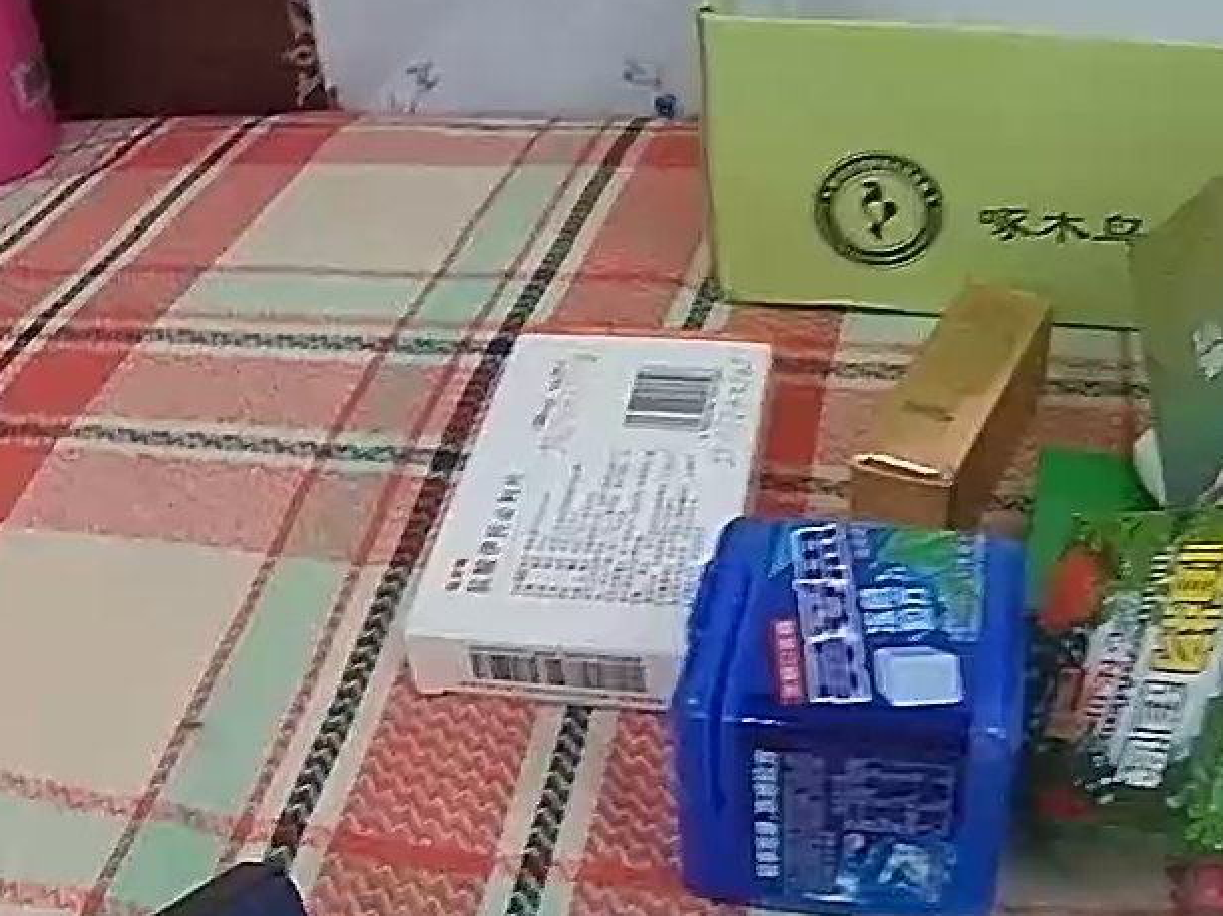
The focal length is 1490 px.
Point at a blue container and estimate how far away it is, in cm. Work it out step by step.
Location: (849, 720)
Endpoints: (668, 701), (1025, 738)
Apparent size = √((1025 − 668)² + (738 − 701)²) = 359 px
True size ≈ 5.8 cm
Depth = focal length × true size / apparent size = 1490 × 5.8 / 359 = 24.1 cm
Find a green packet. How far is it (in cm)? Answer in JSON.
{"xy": [1179, 680], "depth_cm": 24.6}
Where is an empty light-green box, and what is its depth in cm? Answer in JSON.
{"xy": [1179, 159], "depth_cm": 38.1}
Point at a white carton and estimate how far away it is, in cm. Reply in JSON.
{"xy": [596, 510], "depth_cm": 32.9}
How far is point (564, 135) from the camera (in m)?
0.531
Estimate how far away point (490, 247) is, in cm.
45.9
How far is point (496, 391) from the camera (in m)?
0.364
